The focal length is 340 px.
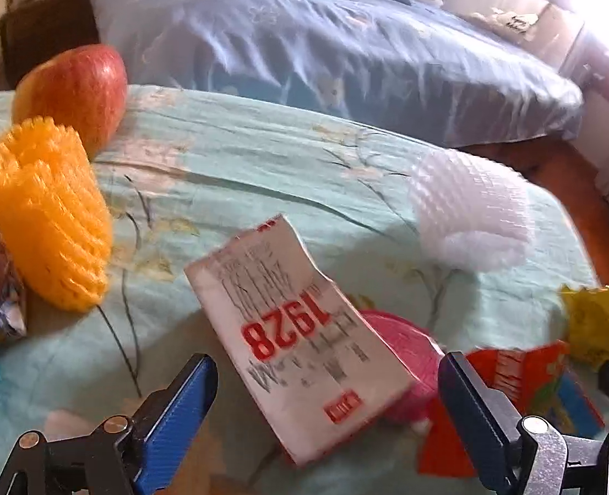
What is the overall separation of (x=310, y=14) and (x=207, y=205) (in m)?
0.357

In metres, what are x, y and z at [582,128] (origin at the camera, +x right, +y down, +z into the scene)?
(1.944, -0.892, 1.699)

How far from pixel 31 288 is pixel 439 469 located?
21.4cm

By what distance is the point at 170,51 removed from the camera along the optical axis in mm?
312

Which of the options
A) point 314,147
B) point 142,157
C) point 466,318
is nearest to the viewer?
point 466,318

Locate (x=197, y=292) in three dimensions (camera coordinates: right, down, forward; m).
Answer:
(-0.040, 0.016, 0.123)

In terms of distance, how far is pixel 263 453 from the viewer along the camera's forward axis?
0.112 m

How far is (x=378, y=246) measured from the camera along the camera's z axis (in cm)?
19.3

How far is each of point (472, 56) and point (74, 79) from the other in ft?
2.296

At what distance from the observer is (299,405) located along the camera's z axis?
97 millimetres

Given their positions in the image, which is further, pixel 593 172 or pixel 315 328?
pixel 593 172

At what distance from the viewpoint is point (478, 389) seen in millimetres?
82

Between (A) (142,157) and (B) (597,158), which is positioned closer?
(A) (142,157)

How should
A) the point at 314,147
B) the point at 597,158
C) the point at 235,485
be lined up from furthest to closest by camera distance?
the point at 597,158, the point at 314,147, the point at 235,485

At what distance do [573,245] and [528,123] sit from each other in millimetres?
843

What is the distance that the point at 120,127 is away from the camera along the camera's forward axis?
0.753ft

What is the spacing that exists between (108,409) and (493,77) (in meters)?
0.826

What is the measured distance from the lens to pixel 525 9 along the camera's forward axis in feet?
3.930

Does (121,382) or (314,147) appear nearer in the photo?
(121,382)

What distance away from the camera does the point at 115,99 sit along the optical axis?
0.616ft

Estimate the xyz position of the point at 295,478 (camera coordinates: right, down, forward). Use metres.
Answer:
(-0.004, 0.087, 0.107)

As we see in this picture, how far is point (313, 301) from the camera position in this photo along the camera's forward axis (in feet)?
0.389

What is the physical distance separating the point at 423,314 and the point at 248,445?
0.108 m
